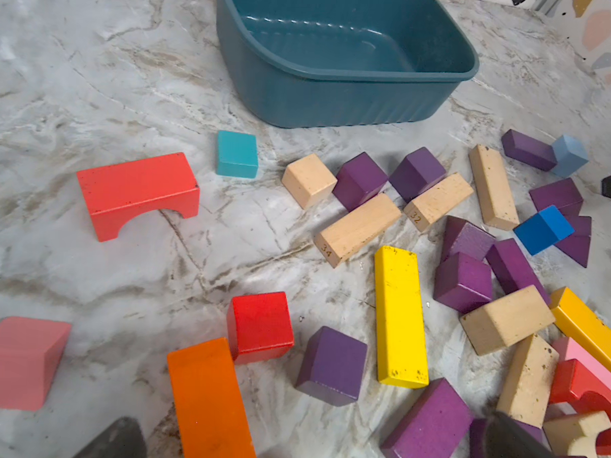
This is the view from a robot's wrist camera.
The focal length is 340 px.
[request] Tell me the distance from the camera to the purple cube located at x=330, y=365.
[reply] The purple cube located at x=330, y=365 appears at a camera distance of 7.3 inches.
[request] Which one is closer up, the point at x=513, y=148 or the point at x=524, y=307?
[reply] Looking at the point at x=513, y=148 and the point at x=524, y=307, what sits nearer the lens is the point at x=524, y=307.
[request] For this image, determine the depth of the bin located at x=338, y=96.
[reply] Relative to the camera, the bin located at x=338, y=96 sits at a depth of 10.6 inches.
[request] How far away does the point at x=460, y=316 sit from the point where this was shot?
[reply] The distance between the lens and the point at x=460, y=316 is 10.2 inches.
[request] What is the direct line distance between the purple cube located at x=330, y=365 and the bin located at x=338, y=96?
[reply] The segment joining the purple cube located at x=330, y=365 and the bin located at x=338, y=96 has a length of 7.3 inches.
